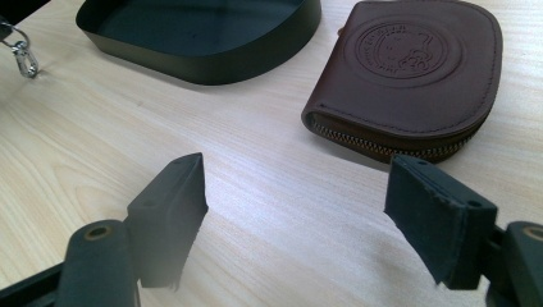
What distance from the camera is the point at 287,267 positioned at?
13.4 cm

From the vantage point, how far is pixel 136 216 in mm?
65

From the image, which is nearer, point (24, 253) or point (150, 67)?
point (24, 253)

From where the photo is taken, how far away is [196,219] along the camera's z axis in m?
0.089

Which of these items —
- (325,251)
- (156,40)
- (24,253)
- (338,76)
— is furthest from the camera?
(156,40)

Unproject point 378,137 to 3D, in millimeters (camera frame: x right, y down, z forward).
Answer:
(52, -8, 135)

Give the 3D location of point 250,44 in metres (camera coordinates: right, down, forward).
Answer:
(-0.014, -0.076, 0.194)

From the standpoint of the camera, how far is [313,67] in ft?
0.678

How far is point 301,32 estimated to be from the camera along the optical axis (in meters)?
0.212

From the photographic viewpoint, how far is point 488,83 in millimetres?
131

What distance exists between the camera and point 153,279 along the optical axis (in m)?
0.070

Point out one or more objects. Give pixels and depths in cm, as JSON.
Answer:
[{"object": "brown zipped pouch", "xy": [411, 70], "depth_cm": 14.5}, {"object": "clasp", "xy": [23, 60], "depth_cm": 30.7}]

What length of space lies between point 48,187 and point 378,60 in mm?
246

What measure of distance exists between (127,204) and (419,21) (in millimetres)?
211

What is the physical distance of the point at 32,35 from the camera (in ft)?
1.283

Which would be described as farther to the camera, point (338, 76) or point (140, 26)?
point (140, 26)

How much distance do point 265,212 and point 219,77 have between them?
0.383ft

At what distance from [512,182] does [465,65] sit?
0.198 ft
